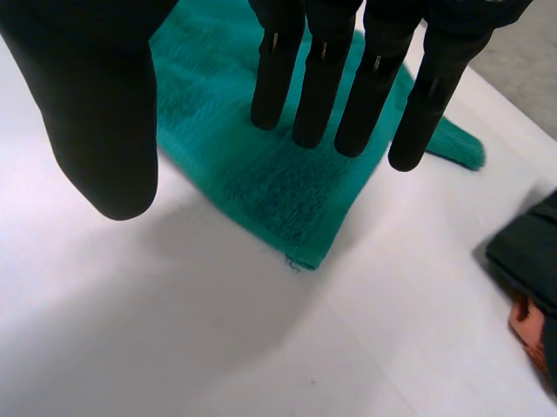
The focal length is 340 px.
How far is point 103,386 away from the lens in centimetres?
11.9

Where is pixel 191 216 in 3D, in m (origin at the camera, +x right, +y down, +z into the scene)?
(-0.041, 0.005, 0.166)

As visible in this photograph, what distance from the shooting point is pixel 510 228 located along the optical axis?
0.224 m

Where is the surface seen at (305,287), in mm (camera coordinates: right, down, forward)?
(15, 40, 169)

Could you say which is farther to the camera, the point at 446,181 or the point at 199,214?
the point at 446,181

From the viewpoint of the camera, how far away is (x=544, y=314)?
8.25 inches

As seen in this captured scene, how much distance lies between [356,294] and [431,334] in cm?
4.8

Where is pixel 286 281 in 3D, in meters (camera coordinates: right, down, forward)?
(0.005, 0.037, 0.166)

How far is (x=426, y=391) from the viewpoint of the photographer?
0.541 ft

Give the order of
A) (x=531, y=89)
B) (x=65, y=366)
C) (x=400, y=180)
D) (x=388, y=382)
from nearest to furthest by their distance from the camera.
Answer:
(x=65, y=366), (x=388, y=382), (x=400, y=180), (x=531, y=89)

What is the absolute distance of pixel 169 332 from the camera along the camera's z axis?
13.5 cm

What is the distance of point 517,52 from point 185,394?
0.627m

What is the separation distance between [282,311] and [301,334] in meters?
0.013

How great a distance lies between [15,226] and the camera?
0.133m

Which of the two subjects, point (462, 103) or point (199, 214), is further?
point (462, 103)

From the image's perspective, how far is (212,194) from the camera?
176 millimetres

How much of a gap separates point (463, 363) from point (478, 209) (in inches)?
5.67

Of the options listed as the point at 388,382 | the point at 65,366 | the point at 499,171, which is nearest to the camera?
the point at 65,366

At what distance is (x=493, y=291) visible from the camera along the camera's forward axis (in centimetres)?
22.3

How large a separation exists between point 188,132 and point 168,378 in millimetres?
122

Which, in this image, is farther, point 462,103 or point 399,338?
point 462,103

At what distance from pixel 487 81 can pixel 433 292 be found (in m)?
0.490

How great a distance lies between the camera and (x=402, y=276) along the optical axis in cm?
20.0
